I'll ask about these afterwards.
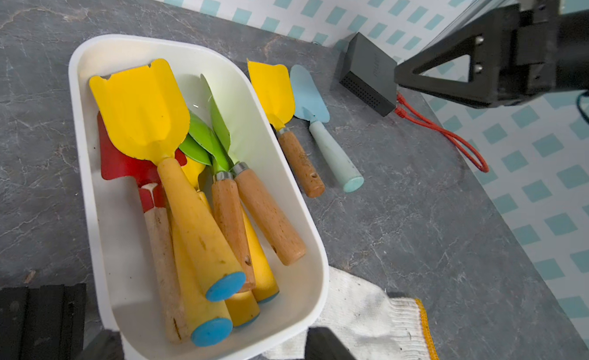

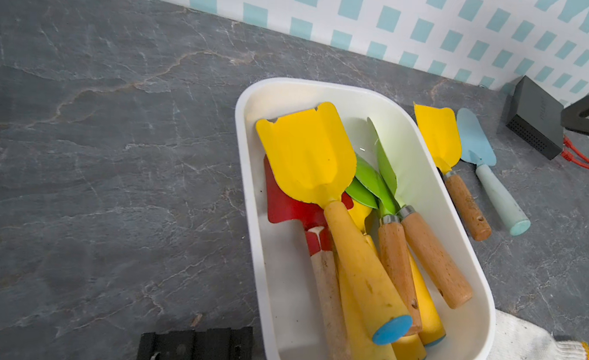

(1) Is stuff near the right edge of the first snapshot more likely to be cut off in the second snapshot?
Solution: Yes
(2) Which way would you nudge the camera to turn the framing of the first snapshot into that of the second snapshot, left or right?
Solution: Left
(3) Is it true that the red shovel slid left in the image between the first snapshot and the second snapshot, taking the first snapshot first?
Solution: No
